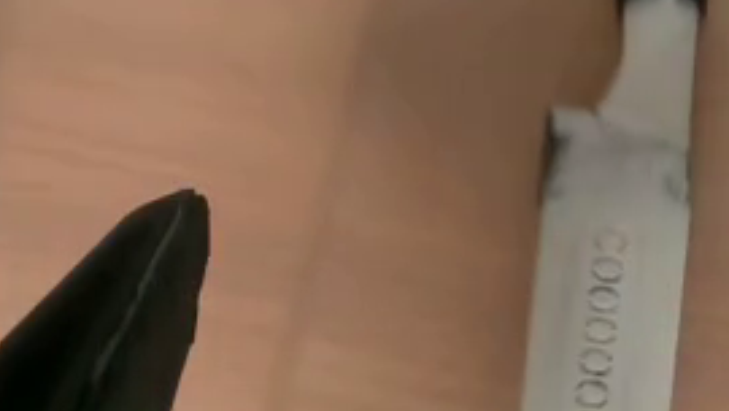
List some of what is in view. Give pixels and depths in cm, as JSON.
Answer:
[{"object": "knife", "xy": [598, 398], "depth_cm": 24.6}]

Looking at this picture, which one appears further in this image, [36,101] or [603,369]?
[36,101]

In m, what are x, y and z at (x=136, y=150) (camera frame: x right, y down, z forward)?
(-0.076, -0.018, 0.310)

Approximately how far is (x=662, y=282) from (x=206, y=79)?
0.168 meters

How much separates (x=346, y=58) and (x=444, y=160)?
0.167ft

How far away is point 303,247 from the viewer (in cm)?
29.0

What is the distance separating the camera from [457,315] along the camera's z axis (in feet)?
0.902

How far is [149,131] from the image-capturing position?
311 mm

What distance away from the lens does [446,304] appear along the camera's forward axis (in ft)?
0.906

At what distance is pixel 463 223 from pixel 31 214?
0.145m

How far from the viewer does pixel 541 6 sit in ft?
0.986

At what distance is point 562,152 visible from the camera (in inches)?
10.62

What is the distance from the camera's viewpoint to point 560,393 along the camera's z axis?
0.820 ft

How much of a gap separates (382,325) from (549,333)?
5.4cm

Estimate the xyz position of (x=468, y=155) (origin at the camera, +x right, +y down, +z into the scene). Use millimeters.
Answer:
(35, -16, 289)

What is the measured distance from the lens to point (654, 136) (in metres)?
0.265
